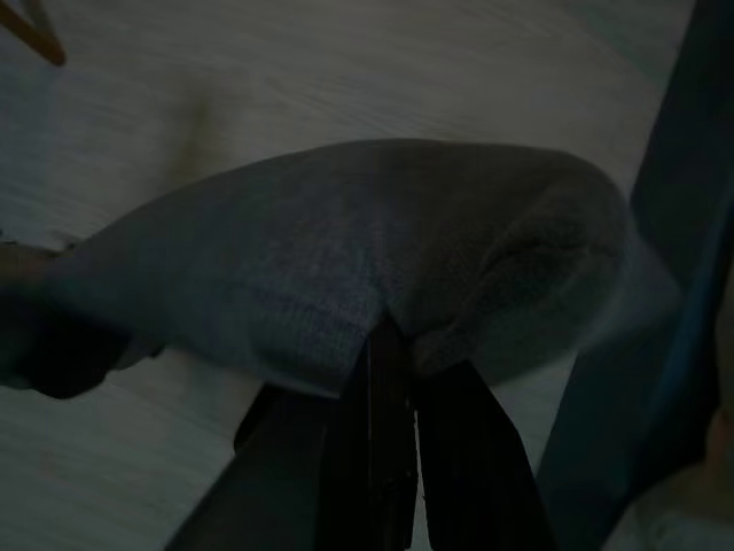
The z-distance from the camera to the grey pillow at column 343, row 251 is 11.0 centimeters.
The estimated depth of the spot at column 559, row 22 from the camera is 56.3 centimeters.
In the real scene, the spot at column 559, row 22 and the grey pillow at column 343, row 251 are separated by 59.0 centimeters, point to point.
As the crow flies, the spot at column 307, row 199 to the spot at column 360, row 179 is 1.6 centimeters.
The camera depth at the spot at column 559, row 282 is 7.8 centimeters.
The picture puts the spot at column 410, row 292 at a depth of 9.1 centimeters.
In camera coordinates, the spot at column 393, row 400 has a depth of 7.5 centimeters.
